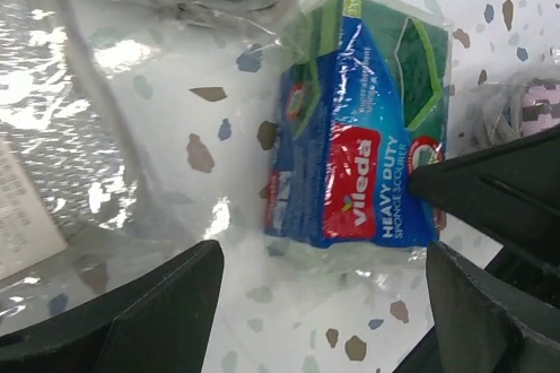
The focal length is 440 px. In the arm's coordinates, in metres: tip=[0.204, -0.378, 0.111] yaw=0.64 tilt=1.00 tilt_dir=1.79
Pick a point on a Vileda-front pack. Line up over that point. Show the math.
Vileda-front pack: pixel (364, 98)
Spot straight below the gripper: (226, 230)
Error right in the picture: about 0.042 m
Error up in the picture: about 0.063 m
Picture right, in the arm's axes = (cos(yaw), sin(yaw)) = (cos(0.64), sin(0.64)) = (0.802, 0.597)
Picture up, in the arm's axes = (-sin(yaw), cos(yaw)) = (-0.597, 0.802)
Move = error right * picture right + error up * picture up = 0.042 * (0.802, 0.597) + 0.063 * (-0.597, 0.802) = (-0.004, 0.076) m
New position = tip + move = (0.204, -0.378) + (-0.004, 0.076) = (0.200, -0.302) m
Distance to move = sqrt((-0.004)^2 + 0.076^2) = 0.076 m
Lined up already (within 0.02 m)? 0.076 >= 0.02, so no
